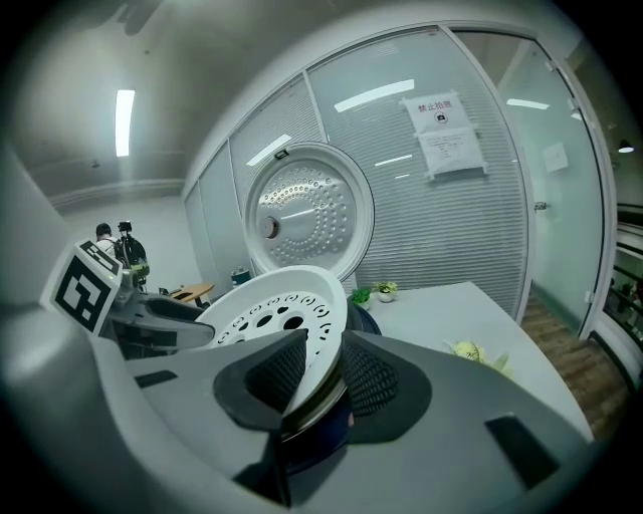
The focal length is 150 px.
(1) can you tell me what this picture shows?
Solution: a fisheye view of a gripper holding a white dish with holes in it over a white table, with a round metal lid-like object behind it and a glass-walled office around.
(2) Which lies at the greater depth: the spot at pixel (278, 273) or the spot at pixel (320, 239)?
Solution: The spot at pixel (320, 239)
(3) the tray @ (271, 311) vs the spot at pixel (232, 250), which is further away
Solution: The spot at pixel (232, 250)
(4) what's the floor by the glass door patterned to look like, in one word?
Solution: wood
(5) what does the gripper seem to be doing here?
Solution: handling a white holed dish
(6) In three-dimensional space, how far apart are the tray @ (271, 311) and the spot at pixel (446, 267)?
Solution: 931 mm
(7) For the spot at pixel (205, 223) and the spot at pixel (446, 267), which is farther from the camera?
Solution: The spot at pixel (205, 223)
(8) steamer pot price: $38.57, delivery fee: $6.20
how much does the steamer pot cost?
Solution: it costs $38.57
